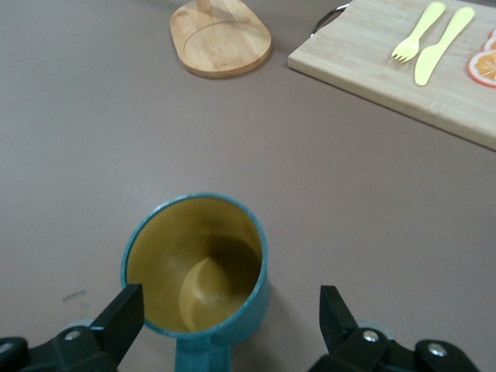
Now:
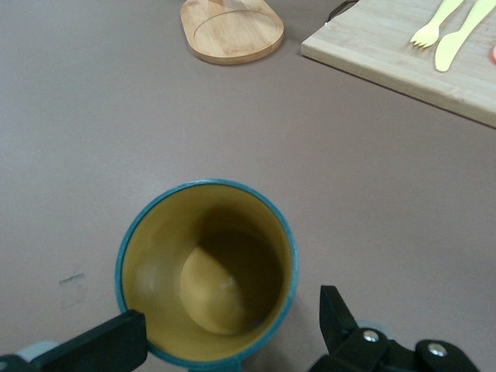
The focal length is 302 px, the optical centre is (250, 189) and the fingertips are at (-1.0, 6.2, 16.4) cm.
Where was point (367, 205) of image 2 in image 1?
[349, 219]
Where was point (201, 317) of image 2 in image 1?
[196, 327]
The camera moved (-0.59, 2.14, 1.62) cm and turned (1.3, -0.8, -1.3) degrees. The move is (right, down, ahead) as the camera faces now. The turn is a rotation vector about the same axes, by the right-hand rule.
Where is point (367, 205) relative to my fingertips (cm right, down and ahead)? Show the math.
Same point in image 1: (349, 219)
Lens distortion: small
With the camera's turn undone = (349, 219) rotated by (-1.3, 0.8, 1.3) degrees = (353, 228)
Disparity in y = 228 - 205 = 23 px
Pixels from centre = 228 - 189 = 39 px
Depth = (focal length × move down - pixels from centre × move ahead) / disparity = (302 × 2.14 - 39 × 1.62) / 23 = (646.28 - 63.18) / 23 = 583.1 / 23 = 25.4 cm
Right of the camera = (x - centre x) × depth / focal length = (367 - 250) × 25.4 / 302 = 9.8 cm
Down from the camera = (y - centre y) × depth / focal length = (205 - 189) × 25.4 / 302 = 1.3 cm
From the fingertips = (right, down, depth) - fingertips = (9.8, 1.3, 25.4) - (-1.0, 6.2, 16.4) = (10.8, -4.9, 9.0) cm
Between the fingers? no
